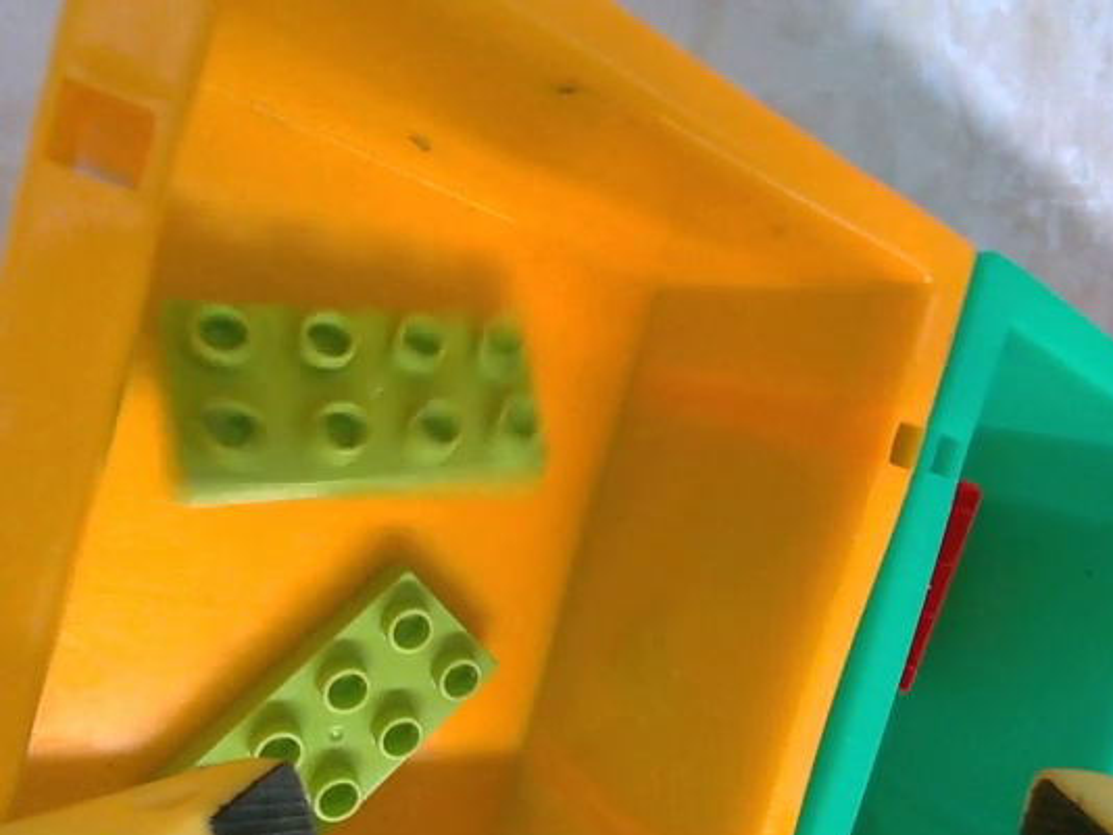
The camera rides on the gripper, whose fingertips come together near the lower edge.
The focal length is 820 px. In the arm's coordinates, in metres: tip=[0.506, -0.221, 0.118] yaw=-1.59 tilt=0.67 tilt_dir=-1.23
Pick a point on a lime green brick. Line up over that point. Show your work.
Lime green brick: at (294, 400)
Where the gripper would land: (403, 598)
Error right in the picture ≈ -0.017 m
Error up in the picture ≈ 0.041 m
Picture right, in the arm's axes = (cos(yaw), sin(yaw)) = (cos(-1.59), sin(-1.59)) = (-0.019, -1.000)
Picture up, in the arm's axes = (-sin(yaw), cos(yaw)) = (1.000, -0.019)
Move = error right × picture right + error up × picture up = -0.017 × (-0.019, -1.000) + 0.041 × (1.000, -0.019) = (0.041, 0.016) m
Goal = tip + move = (0.506, -0.221) + (0.041, 0.016) = (0.547, -0.205) m
Distance to move = √(0.041² + 0.016²) = 0.044 m
Lined up before the move (within 0.02 m)? 0.044 ≥ 0.02, so no
